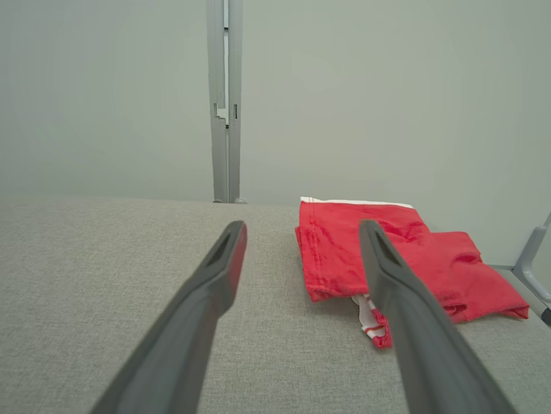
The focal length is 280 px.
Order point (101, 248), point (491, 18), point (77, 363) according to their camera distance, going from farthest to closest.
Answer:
point (491, 18) → point (101, 248) → point (77, 363)

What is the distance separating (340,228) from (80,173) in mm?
700

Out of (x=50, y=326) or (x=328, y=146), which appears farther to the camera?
(x=328, y=146)

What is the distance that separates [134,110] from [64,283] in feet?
1.546

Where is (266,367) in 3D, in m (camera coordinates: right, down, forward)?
(-0.007, 0.133, 0.233)

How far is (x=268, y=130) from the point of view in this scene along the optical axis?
2.174 feet

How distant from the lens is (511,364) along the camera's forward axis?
0.250m

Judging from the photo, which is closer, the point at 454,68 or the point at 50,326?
the point at 50,326

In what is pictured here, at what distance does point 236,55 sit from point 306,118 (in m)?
0.200

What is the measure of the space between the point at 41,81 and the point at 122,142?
0.209 m

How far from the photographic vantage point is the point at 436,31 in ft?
1.855

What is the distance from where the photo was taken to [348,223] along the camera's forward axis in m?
0.316

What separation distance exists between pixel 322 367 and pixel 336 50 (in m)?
0.594

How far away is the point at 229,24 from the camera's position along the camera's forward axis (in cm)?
57.8

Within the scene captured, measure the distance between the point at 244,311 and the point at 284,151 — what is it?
1.541ft

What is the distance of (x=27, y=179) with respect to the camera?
725 millimetres

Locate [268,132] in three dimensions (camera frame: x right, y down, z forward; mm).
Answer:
(-17, -174, 664)

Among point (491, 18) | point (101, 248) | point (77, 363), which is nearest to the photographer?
point (77, 363)

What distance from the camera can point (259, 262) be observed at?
1.132ft

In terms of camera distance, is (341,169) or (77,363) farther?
(341,169)

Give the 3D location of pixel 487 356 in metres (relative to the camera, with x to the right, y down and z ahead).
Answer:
(0.205, 0.145, 0.256)

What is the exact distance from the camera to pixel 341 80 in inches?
24.09

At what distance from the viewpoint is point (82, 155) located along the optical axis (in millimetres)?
697
